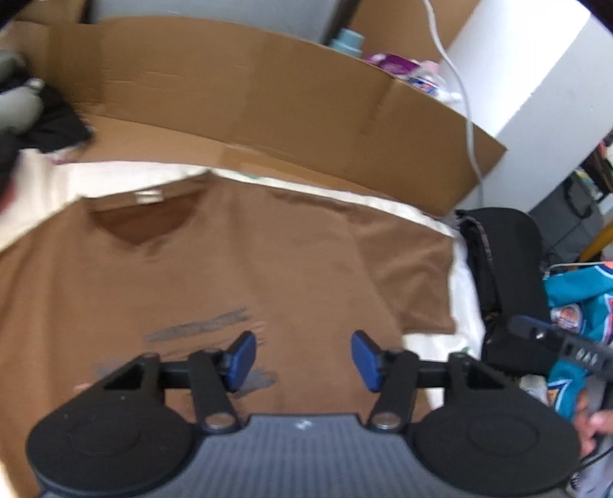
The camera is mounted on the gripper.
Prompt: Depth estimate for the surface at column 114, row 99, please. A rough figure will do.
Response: 37 cm

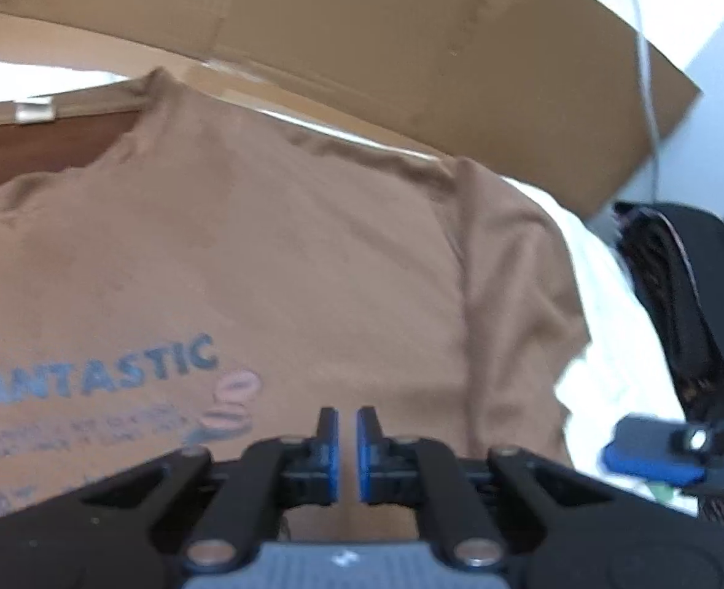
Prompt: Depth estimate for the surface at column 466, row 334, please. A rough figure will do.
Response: 24 cm

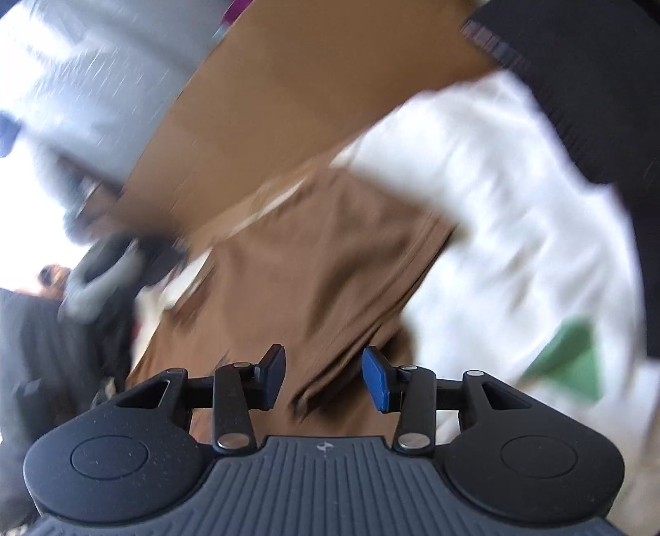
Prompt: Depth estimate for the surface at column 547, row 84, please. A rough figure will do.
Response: 9 cm

